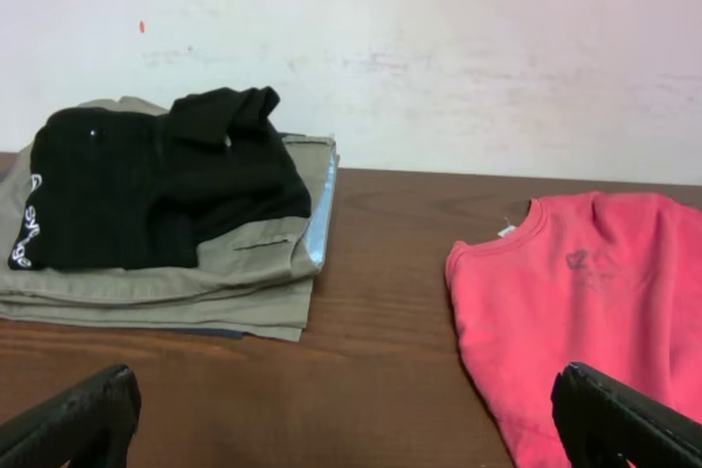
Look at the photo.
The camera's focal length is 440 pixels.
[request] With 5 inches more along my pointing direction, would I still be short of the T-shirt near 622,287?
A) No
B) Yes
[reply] B
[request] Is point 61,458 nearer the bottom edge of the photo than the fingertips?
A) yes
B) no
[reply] A
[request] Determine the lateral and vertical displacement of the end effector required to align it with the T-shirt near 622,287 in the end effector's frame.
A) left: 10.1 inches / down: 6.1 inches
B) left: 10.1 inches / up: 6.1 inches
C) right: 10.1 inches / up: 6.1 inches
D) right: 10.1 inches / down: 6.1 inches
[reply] D
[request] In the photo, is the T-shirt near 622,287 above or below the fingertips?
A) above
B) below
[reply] A
